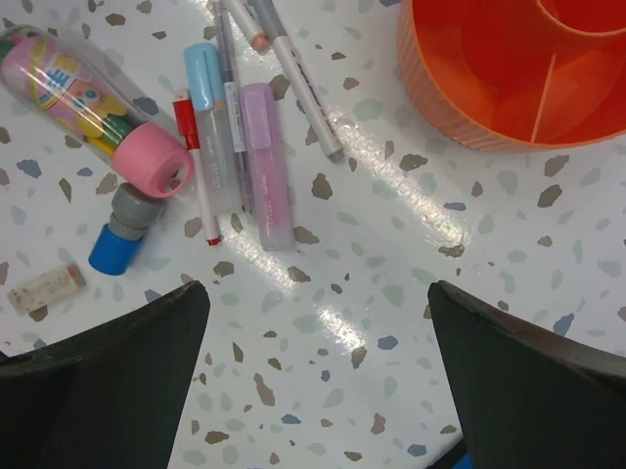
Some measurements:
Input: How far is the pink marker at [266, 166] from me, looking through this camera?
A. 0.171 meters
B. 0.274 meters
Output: B. 0.274 meters
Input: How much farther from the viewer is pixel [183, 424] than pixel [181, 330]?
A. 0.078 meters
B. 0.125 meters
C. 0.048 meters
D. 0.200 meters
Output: D. 0.200 meters
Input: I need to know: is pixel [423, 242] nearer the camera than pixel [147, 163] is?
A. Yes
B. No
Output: B. No
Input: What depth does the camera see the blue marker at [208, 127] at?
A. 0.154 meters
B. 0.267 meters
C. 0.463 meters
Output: B. 0.267 meters
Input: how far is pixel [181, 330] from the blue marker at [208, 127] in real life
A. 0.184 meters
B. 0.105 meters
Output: A. 0.184 meters
